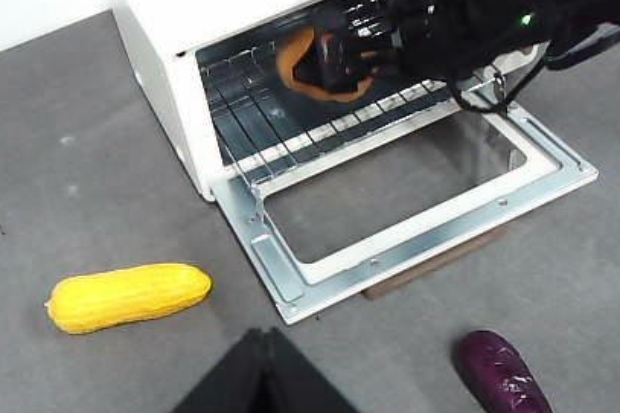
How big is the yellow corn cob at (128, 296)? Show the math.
Actual span ≈ 13.5 cm
Endpoints: (48, 309), (211, 283)
Apparent span = √((211 − 48)² + (309 − 283)²) = 165 px
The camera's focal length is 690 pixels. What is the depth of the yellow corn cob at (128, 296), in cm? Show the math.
Depth = focal length × actual span / apparent span = 690 × 13.5 / 165 = 56.5 cm
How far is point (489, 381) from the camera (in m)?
0.494
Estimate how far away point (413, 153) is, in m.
0.669
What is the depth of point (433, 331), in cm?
55.5
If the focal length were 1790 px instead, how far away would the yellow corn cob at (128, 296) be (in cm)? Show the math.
Depth = focal length × actual span / apparent span = 1790 × 13.5 / 165 = 146.5 cm
